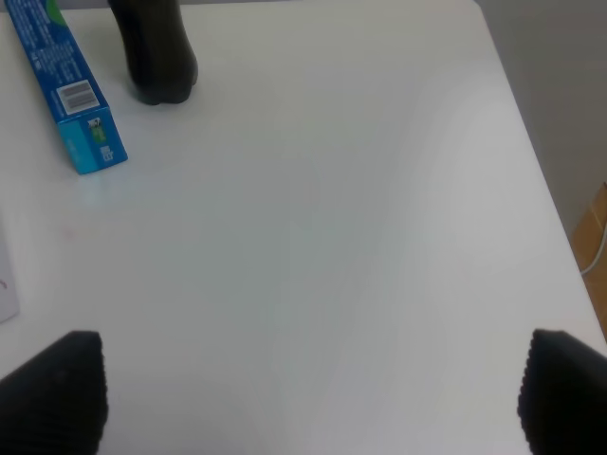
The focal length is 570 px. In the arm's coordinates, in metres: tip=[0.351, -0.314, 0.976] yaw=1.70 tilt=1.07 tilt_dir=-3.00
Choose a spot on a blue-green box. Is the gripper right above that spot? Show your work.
Blue-green box: pixel (66, 89)
Spot straight below the gripper: below the picture
Error right in the picture ≈ -0.188 m
Error up in the picture ≈ 0.319 m
Picture right, in the arm's axes = (cos(yaw), sin(yaw)) = (cos(1.70), sin(1.70)) = (-0.129, 0.992)
Picture up, in the arm's axes = (-sin(yaw), cos(yaw)) = (-0.992, -0.129)
Move = error right · picture right + error up · picture up = -0.188 · (-0.129, 0.992) + 0.319 · (-0.992, -0.129) = (-0.292, -0.228) m
New position = tip + move = (0.351, -0.314) + (-0.292, -0.228) = (0.059, -0.542) m
Distance to move = √((-0.292)² + (-0.228)²) = 0.370 m
Lined up (within 0.02 m)? 0.370 ≥ 0.02, so no
